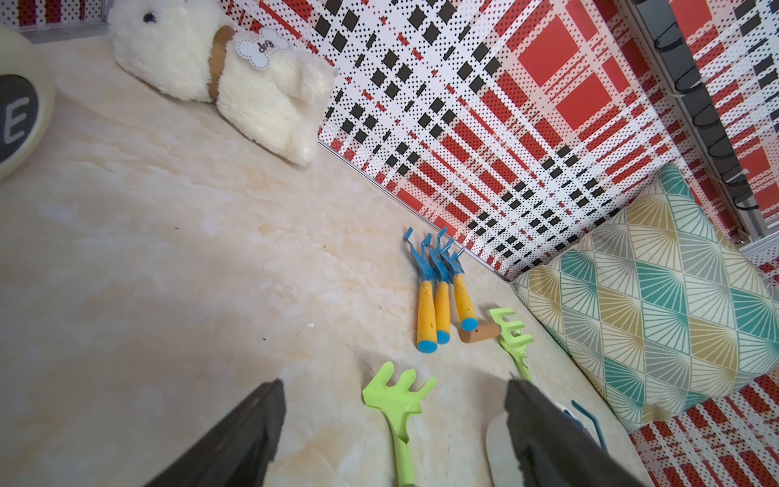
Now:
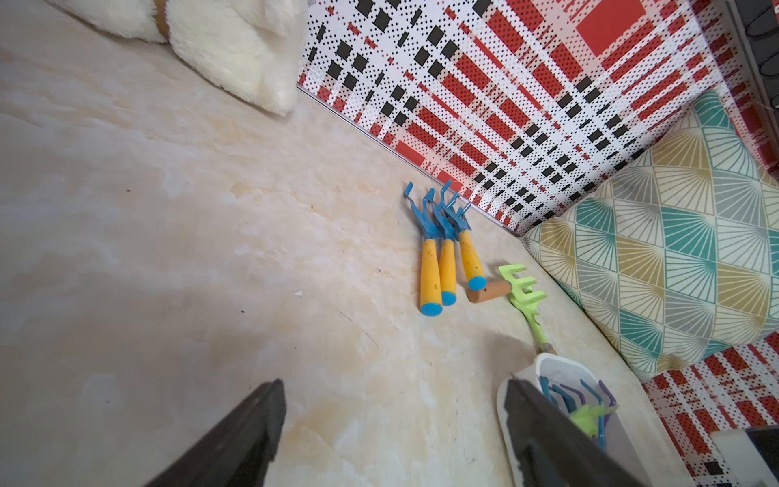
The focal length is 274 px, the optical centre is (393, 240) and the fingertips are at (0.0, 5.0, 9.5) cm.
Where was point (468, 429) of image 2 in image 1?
[459, 464]
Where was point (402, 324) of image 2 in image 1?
[400, 360]
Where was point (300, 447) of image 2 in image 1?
[308, 467]
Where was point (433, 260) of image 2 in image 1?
[429, 300]
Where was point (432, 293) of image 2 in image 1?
[428, 331]
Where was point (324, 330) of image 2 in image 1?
[332, 361]
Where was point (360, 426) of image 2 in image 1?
[361, 452]
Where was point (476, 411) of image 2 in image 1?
[466, 448]
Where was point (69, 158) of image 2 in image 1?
[132, 199]
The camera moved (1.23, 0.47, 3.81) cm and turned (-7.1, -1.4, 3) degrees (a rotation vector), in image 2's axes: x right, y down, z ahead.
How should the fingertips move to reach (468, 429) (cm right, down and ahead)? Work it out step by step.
Match in image 1: (459, 464)
Lens distortion: small, but non-square pixels can throw off triangulation
Depth ≈ 26.9 cm
Right of the camera ≈ 7.4 cm
Down from the camera ≈ 17.4 cm
From the fingertips = (right, down, depth) - fingertips = (7.4, 17.4, 26.9) - (0.0, 5.0, 9.5) = (7.4, 12.4, 17.4) cm
Would closing now pinch that exact spot? no
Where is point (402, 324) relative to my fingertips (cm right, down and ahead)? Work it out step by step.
Match in image 1: (400, 360)
Lens distortion: small
With the camera's turn undone = (400, 360) rotated by (7.1, 1.4, -3) degrees = (411, 321)
Disparity in x = 411 - 402 = 9 px, too small to triangulate
Depth ≈ 29.1 cm
Right of the camera ≈ 0.9 cm
Down from the camera ≈ 8.4 cm
From the fingertips = (right, down, depth) - fingertips = (0.9, 8.4, 29.1) - (0.0, 5.0, 9.5) = (0.9, 3.4, 19.6) cm
Would closing now pinch that exact spot? no
